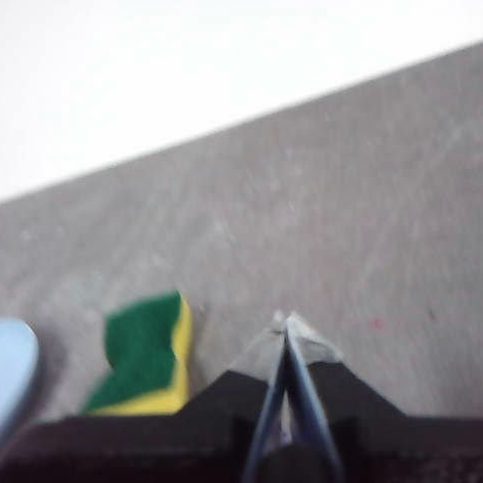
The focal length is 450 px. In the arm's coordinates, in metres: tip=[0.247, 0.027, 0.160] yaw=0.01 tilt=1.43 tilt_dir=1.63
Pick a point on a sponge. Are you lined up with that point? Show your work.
Sponge: at (146, 354)
Spot straight below the gripper: below the picture
Gap right in the picture ≈ -0.141 m
Gap up in the picture ≈ 0.141 m
Picture right, in the arm's axes = (cos(yaw), sin(yaw)) = (cos(0.01), sin(0.01)) = (1.000, 0.010)
Picture up, in the arm's axes = (-sin(yaw), cos(yaw)) = (-0.010, 1.000)
Move = gap right × picture right + gap up × picture up = -0.141 × (1.000, 0.010) + 0.141 × (-0.010, 1.000) = (-0.142, 0.140) m
New position = tip + move = (0.247, 0.027) + (-0.142, 0.140) = (0.105, 0.167) m
Distance to move = √((-0.142)² + 0.140²) = 0.199 m
Lined up (within 0.02 m)? 0.199 ≥ 0.02, so no
